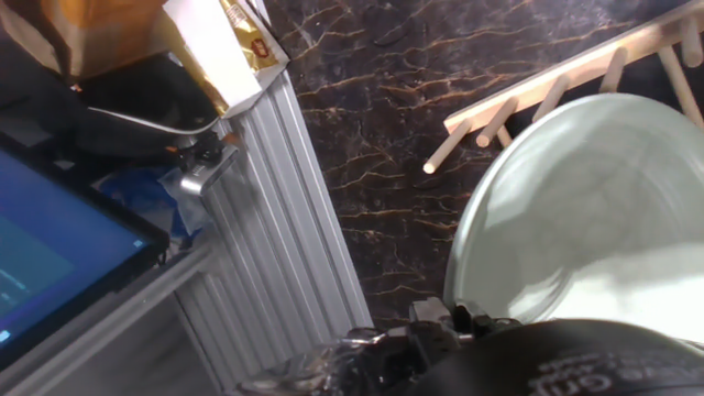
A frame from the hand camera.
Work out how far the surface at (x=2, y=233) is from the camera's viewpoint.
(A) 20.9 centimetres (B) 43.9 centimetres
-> B
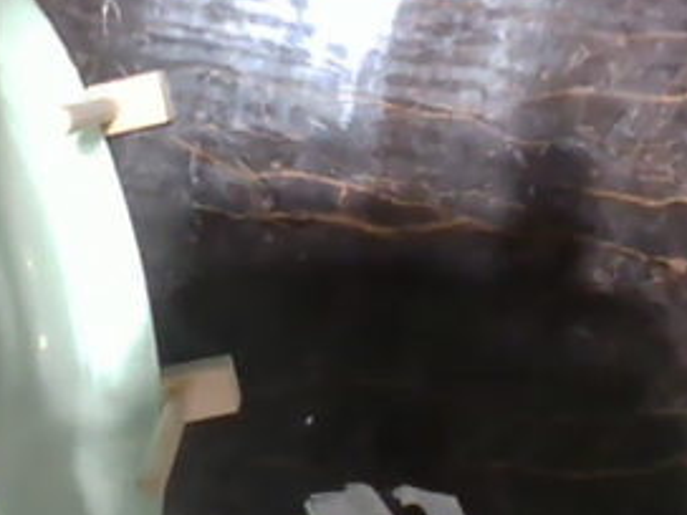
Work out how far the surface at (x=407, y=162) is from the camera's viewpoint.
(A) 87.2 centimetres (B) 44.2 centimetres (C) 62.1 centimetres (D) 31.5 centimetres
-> B
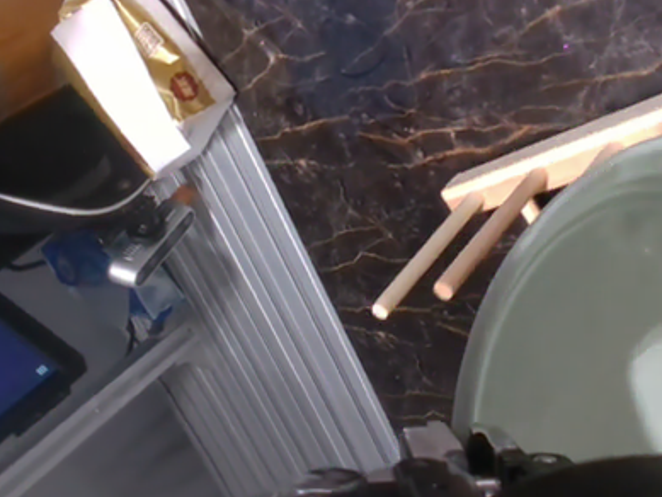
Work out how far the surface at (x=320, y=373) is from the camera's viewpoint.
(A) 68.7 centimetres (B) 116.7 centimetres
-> A
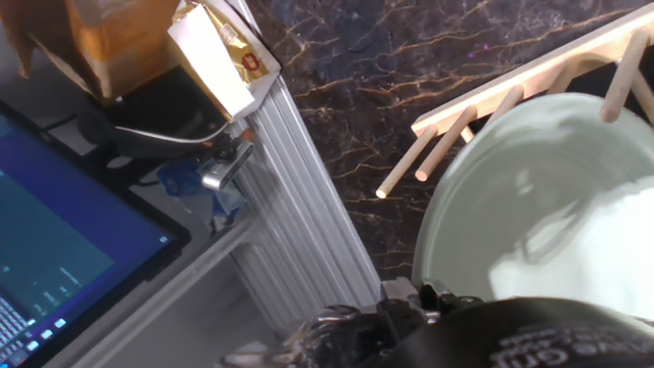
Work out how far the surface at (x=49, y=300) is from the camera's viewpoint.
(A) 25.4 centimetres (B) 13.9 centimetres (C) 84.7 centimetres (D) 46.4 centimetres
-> D
